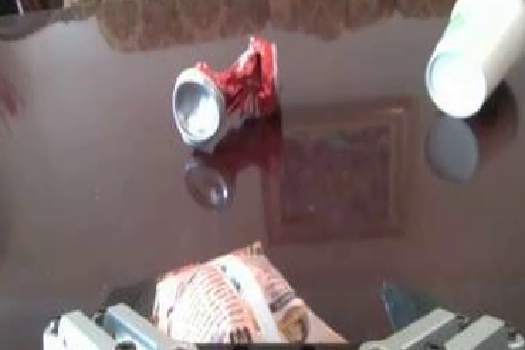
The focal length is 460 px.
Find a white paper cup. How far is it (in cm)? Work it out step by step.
Location: (485, 37)
Opposite edges: (444, 32), (512, 66)
Size in pixels = √((512 − 444)² + (66 − 32)²) = 76 px
Real size ≈ 7.1 cm
Distance = focal length × real size ÷ size in pixels = 460 × 7.1 ÷ 76 = 43.0 cm
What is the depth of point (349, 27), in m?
0.689
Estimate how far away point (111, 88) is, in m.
0.646
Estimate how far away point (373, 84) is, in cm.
55.3
